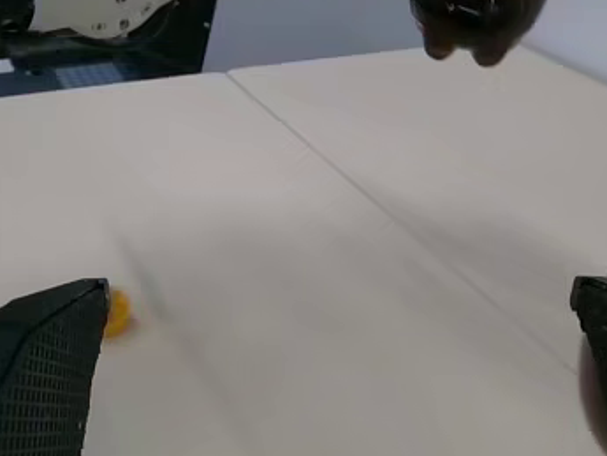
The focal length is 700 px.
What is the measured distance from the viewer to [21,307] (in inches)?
3.21

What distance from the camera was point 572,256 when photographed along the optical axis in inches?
18.13

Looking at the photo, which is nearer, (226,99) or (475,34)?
(475,34)

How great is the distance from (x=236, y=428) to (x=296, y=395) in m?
0.036

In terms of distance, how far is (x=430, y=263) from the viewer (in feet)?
1.450

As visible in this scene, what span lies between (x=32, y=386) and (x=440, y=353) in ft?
1.049

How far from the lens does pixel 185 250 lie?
429 millimetres

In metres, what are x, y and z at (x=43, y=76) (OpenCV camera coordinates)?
(-0.363, -0.211, 0.948)

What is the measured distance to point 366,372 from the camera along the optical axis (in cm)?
35.4

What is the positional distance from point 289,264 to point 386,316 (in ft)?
0.230

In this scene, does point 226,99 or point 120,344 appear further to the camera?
point 226,99

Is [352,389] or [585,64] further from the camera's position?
[585,64]

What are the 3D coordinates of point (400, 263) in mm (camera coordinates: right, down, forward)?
(60, 22, 440)

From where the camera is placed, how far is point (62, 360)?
0.082 meters

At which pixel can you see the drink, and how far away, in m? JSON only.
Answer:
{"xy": [475, 2], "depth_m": 0.331}

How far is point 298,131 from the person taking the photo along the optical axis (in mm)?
596

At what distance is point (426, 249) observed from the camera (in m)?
0.456

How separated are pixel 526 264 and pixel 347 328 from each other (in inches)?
5.51
